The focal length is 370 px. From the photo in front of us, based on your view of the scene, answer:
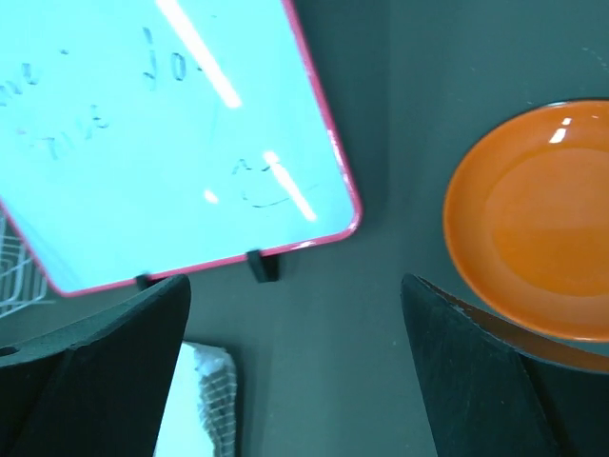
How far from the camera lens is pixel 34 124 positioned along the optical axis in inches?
14.27

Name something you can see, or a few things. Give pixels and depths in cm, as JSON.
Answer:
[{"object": "orange plate", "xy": [533, 219], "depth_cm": 24.9}]

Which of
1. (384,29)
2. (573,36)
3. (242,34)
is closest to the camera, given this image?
(242,34)

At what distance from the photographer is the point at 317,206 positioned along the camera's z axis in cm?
28.7

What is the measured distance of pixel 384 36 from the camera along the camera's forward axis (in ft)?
1.173

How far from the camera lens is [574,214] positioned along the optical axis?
0.239 metres

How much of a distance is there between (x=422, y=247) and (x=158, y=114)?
0.239m

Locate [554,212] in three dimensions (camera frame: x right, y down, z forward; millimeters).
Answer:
(165, -12, 244)

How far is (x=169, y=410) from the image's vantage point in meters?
0.354

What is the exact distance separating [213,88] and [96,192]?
0.180 m

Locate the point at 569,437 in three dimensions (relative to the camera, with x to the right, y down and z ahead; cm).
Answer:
(4.3, 3.4, 6.0)

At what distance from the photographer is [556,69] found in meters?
0.277

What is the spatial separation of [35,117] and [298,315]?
0.317 meters

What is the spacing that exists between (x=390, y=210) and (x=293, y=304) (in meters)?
0.117

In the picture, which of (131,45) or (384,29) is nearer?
(131,45)

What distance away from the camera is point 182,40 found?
27.1 centimetres

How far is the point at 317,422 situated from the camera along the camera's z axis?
29.7 cm

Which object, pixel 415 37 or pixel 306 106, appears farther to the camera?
pixel 415 37
